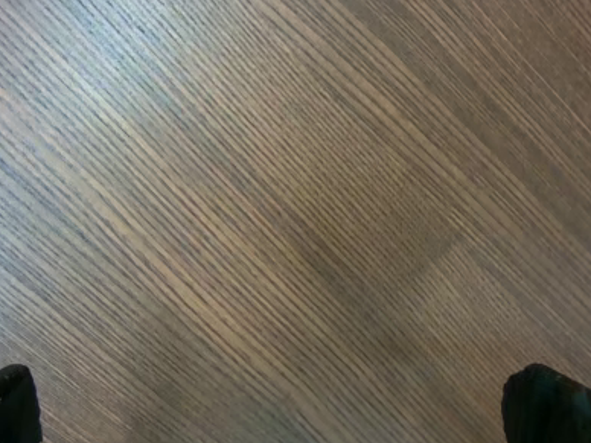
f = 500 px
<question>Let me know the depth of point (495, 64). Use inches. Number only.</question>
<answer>7.6</answer>
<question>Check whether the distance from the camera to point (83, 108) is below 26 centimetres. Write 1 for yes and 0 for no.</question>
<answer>1</answer>
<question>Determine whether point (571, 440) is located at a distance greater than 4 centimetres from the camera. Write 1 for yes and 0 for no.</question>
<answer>1</answer>
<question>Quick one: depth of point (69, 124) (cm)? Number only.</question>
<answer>17.4</answer>
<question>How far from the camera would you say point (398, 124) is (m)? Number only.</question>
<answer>0.191</answer>
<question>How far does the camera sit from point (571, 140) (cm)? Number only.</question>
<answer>20.2</answer>
